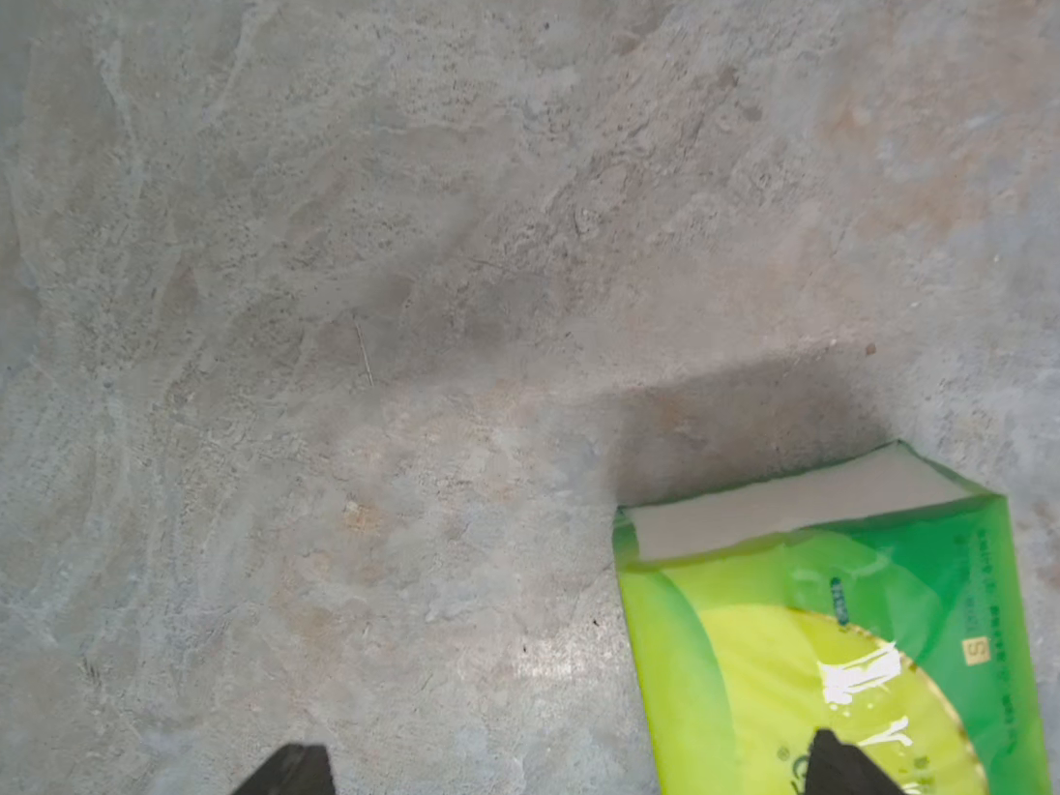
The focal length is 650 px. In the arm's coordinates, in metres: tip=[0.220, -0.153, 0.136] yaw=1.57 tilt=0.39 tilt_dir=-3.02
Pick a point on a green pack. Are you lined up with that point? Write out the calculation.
Green pack: at (819, 594)
Going straight down, the gripper lands at: (593, 521)
Error right in the image ≈ 0.055 m
Error up in the image ≈ 0.001 m
Image right, in the arm's axes = (cos(yaw), sin(yaw)) = (cos(1.57), sin(1.57)) = (0.001, 1.000)
Image up, in the arm's axes = (-sin(yaw), cos(yaw)) = (-1.000, 0.001)
Move = error right · image right + error up · image up = 0.055 · (0.001, 1.000) + 0.001 · (-1.000, 0.001) = (-0.001, 0.055) m
Goal = tip + move = (0.220, -0.153) + (-0.001, 0.055) = (0.219, -0.098) m
Distance to move = √((-0.001)² + 0.055²) = 0.055 m
Lined up (within 0.02 m)? 0.055 ≥ 0.02, so no
